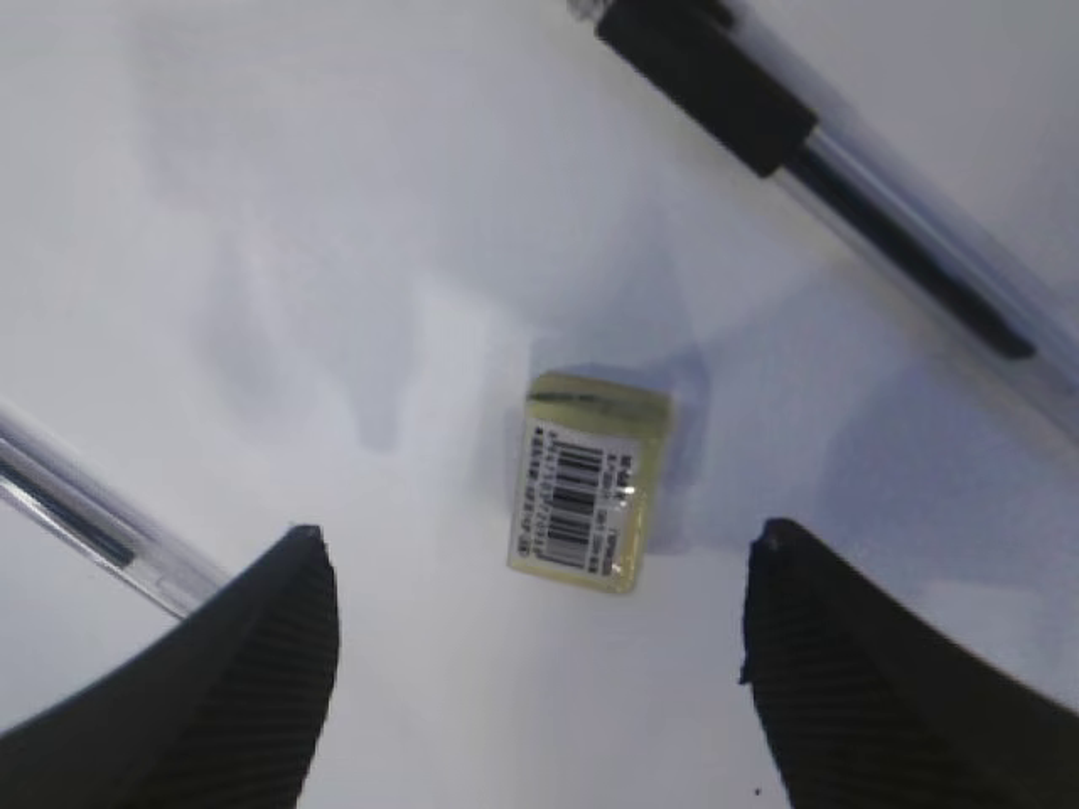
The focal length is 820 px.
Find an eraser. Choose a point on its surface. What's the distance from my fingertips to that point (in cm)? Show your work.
Where the fingertips would meet: pixel (535, 546), depth: about 12.1 cm
Eraser: pixel (589, 482), depth: about 12.9 cm
Ahead = object depth - fingertip depth = 12.9 - 12.1 = 0.8 cm
Right of the fingertips: about 0.8 cm
Down from the fingertips: about -0.8 cm
Distance = sqrt(ahead^2 + right^2 + down^2) = sqrt(0.8^2 + 0.8^2 + (-0.8)^2) = 1.4 cm
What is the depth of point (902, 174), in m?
0.11
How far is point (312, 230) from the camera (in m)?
0.14
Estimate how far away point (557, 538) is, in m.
0.13
